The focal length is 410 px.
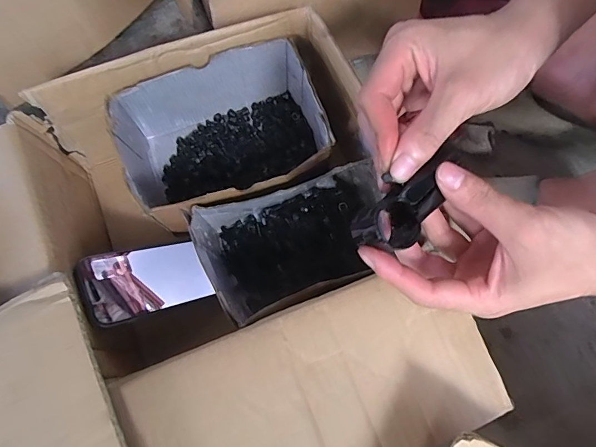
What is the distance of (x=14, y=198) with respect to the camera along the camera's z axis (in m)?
0.375

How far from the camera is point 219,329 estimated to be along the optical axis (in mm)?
446

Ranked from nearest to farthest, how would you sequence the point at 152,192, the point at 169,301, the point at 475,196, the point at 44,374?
the point at 475,196 → the point at 44,374 → the point at 169,301 → the point at 152,192

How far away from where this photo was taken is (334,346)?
326mm

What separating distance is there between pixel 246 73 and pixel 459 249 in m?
0.316

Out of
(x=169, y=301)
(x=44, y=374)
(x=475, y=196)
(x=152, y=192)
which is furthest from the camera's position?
(x=152, y=192)

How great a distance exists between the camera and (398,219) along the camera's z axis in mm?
272

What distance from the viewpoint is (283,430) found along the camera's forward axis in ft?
1.023

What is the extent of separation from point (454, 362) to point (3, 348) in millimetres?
348

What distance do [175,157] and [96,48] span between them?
0.713 feet

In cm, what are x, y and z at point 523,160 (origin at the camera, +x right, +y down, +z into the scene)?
(29.1, -8.1, 53.3)

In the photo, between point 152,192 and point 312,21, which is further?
point 152,192

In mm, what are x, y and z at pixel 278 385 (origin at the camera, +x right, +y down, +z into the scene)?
(-15, 126, 320)

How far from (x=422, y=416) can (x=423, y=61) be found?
0.845 ft

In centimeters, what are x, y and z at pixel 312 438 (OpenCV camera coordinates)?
(1.1, 16.2, 31.1)

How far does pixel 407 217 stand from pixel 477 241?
0.063m

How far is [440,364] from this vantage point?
32.6 cm

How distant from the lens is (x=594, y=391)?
45.4cm

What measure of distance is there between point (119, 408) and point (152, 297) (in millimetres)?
114

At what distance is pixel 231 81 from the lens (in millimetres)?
478

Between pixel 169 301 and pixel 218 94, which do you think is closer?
pixel 169 301

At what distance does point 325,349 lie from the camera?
32.6 cm
